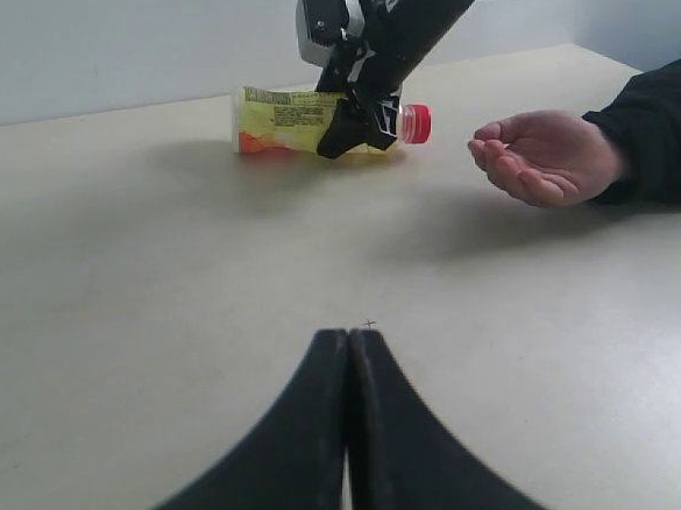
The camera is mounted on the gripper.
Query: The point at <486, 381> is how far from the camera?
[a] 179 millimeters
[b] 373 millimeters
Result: b
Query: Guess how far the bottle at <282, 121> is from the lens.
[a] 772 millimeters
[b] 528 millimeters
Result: b
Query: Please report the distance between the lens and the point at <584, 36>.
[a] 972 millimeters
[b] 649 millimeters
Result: a
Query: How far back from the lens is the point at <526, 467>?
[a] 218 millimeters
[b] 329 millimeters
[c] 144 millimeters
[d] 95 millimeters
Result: b
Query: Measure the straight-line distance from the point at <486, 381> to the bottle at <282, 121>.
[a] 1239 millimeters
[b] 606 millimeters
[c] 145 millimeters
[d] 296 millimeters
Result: d
